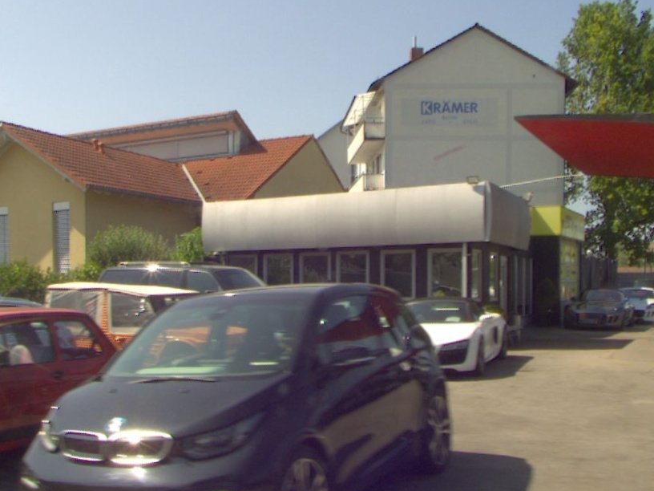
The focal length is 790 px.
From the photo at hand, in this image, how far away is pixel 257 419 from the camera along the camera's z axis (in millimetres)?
4116

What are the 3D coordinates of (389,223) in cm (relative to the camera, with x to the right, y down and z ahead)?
(144, -48, 1872)

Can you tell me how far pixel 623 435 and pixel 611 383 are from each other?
14.4 feet

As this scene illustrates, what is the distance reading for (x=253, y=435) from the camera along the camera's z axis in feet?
13.7

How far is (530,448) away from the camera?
300 inches

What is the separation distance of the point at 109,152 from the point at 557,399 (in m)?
22.4

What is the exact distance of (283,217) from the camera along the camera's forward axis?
2001cm

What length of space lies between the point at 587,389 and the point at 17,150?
69.1ft

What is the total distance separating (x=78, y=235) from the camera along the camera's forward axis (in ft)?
81.9

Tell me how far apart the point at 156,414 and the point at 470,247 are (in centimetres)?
1485

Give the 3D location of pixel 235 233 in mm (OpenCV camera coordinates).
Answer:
(-2449, -308, 20647)

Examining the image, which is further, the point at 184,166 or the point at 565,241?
the point at 184,166

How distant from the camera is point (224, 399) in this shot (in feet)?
13.9

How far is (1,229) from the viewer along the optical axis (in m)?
26.7

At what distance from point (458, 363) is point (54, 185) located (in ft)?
56.8

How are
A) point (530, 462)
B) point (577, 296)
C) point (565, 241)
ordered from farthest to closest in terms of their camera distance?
point (577, 296), point (565, 241), point (530, 462)

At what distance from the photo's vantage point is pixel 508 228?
63.1 feet

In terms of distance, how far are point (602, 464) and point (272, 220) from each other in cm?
1400

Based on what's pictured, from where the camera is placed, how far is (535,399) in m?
10.9

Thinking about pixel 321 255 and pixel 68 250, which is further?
pixel 68 250

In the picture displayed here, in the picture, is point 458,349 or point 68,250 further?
point 68,250

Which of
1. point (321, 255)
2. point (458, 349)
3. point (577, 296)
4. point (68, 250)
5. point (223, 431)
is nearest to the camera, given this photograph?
point (223, 431)

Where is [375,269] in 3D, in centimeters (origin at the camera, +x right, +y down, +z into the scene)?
(114, 58, 1938)
